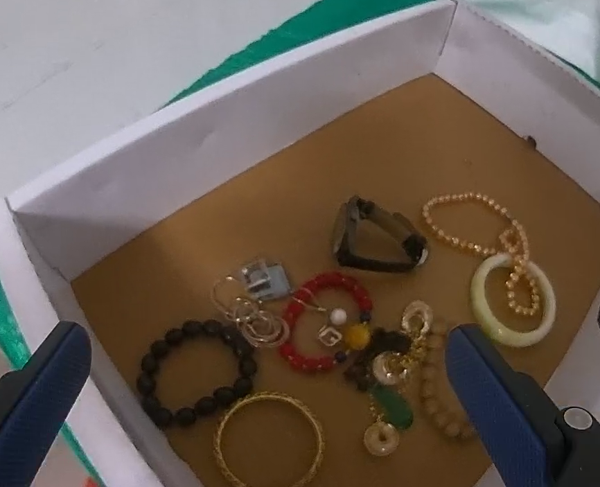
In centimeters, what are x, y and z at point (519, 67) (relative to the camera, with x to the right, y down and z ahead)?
(24.0, -18.0, 38.2)

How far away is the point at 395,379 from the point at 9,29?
0.73 metres

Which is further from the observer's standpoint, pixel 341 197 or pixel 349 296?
pixel 341 197

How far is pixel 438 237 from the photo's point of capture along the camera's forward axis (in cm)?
32.6

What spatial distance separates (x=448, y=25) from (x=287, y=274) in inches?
13.34

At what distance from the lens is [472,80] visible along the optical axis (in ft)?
1.41

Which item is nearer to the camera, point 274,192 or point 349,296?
point 349,296

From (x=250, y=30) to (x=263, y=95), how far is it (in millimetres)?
273

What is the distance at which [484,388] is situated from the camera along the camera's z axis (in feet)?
0.29

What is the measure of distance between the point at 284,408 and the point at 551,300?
0.22 m

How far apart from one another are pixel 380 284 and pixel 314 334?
0.202 feet

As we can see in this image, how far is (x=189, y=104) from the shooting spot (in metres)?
0.26

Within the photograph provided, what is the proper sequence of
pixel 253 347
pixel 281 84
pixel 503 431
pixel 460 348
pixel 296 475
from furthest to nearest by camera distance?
pixel 281 84 → pixel 253 347 → pixel 296 475 → pixel 460 348 → pixel 503 431

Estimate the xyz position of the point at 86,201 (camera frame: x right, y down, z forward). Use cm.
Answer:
(-13.2, -2.4, 24.0)

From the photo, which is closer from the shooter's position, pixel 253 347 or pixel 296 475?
pixel 296 475

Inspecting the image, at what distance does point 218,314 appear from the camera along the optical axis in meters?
0.27

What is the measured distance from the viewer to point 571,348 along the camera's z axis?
283mm

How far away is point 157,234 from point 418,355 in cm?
20.3

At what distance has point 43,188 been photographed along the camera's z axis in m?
0.21

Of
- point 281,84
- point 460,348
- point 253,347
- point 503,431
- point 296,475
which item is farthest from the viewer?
point 281,84

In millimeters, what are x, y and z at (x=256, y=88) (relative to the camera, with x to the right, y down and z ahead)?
(-29, -108, 283)

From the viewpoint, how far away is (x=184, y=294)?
27.7 centimetres

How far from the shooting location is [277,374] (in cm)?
25.7
